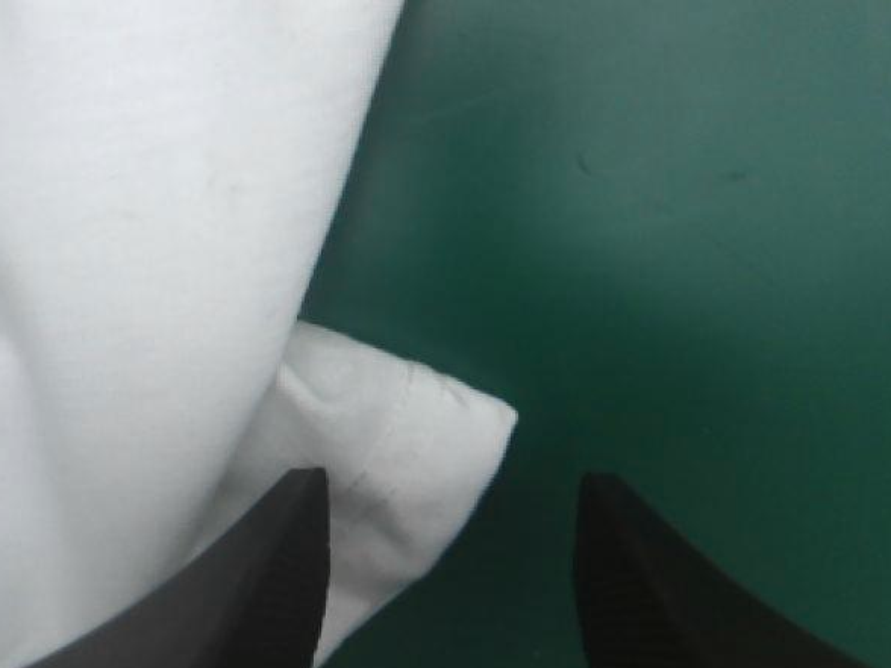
Does the T-shirt at (400, 432) lie closer than 3 cm to the tips of the claw? Return a boolean. true
